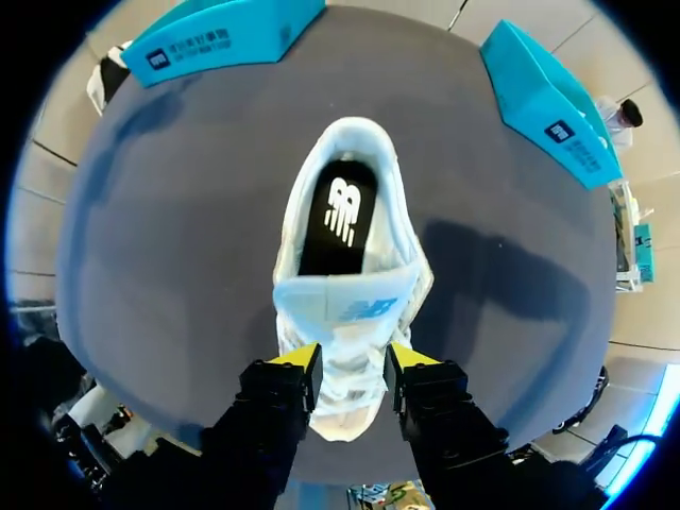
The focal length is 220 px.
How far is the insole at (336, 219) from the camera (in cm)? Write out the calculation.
Actual size ≈ 4.6 cm
Edges: (309, 214), (368, 226)
Size in pixels = √((368 − 309)² + (226 − 214)²) = 60 px
Depth = focal length × actual size ÷ size in pixels = 220 × 4.6 ÷ 60 = 16.9 cm
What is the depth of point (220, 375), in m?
0.210
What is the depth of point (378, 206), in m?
0.164
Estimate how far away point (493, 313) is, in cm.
25.8
